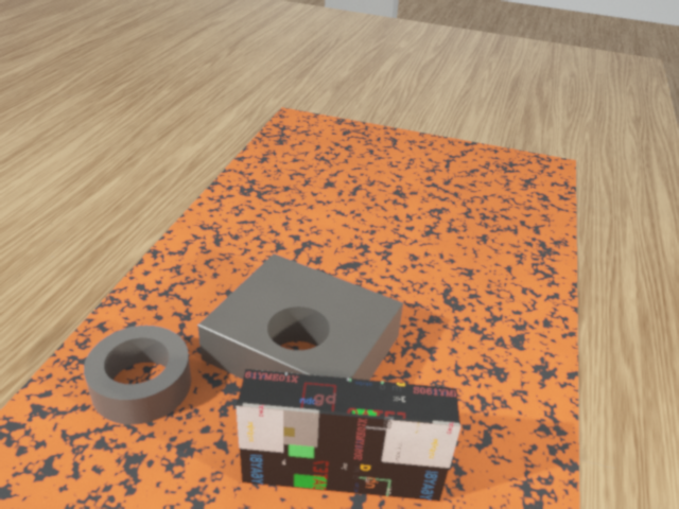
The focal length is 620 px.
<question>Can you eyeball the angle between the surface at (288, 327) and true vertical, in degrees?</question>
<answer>0 degrees</answer>
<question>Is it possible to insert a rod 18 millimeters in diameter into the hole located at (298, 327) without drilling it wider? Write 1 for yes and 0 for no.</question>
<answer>1</answer>
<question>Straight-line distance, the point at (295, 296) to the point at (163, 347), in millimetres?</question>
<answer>76 millimeters</answer>
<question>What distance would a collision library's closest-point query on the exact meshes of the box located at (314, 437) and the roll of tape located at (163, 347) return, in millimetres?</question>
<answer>45 millimeters</answer>
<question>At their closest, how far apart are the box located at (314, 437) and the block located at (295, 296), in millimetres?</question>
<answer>17 millimeters</answer>
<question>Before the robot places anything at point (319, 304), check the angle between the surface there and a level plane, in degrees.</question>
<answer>1 degree</answer>
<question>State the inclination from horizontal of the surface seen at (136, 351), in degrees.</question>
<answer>90 degrees</answer>
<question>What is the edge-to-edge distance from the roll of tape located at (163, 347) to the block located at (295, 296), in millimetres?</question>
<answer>8 millimeters</answer>
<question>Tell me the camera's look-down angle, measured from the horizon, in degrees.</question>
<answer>37 degrees</answer>
